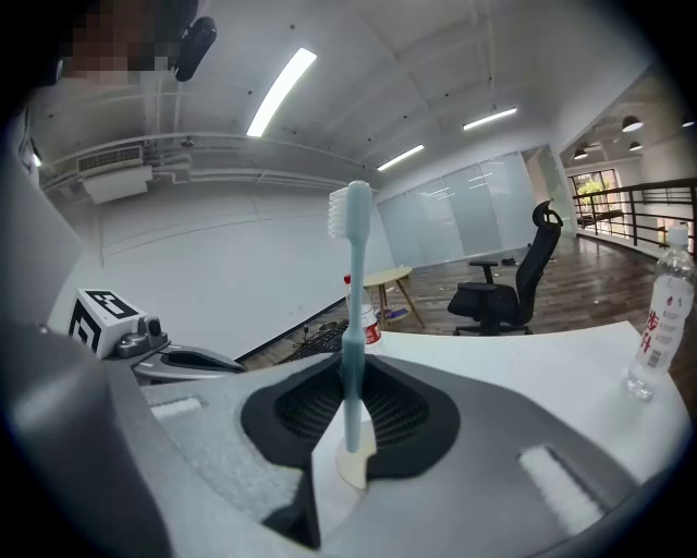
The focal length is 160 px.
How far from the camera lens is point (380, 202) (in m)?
4.576

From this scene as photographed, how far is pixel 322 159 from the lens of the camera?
3.144m

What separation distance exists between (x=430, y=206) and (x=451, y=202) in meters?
0.530

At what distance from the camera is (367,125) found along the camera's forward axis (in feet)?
8.782

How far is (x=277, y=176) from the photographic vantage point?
223.8cm

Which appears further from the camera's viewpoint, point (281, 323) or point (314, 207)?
point (314, 207)

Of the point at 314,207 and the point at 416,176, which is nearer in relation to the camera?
the point at 314,207

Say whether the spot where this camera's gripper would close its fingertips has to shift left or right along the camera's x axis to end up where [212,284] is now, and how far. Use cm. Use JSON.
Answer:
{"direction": "left", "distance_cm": 194.4}

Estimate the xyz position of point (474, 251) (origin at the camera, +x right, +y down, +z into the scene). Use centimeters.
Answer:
(292.1, -60.2, 346.8)

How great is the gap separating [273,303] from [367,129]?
3.887 metres

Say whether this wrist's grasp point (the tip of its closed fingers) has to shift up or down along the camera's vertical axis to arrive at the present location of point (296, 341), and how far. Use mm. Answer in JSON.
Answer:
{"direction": "down", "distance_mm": 908}

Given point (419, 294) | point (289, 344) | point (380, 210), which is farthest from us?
point (380, 210)

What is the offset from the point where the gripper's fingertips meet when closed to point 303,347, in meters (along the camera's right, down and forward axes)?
(-0.154, 0.170, 0.369)

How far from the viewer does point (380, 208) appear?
15.180 feet

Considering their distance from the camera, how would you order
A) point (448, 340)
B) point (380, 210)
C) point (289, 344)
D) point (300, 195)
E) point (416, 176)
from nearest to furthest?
point (448, 340), point (289, 344), point (300, 195), point (416, 176), point (380, 210)

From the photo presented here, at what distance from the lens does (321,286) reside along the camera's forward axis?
122.80 inches

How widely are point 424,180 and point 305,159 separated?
2.906 meters

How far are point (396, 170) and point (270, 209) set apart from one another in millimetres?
3483

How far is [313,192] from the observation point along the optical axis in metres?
3.185

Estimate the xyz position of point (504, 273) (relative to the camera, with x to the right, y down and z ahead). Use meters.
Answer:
(2.417, -0.045, 2.096)

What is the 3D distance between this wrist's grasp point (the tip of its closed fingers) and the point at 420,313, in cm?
205.2

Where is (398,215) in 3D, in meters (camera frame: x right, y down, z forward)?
(1.223, -1.711, 4.387)

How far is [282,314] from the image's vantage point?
251.6cm

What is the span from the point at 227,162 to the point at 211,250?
1.340 meters

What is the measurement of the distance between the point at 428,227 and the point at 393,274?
3159mm

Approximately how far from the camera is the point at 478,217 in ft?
10.453
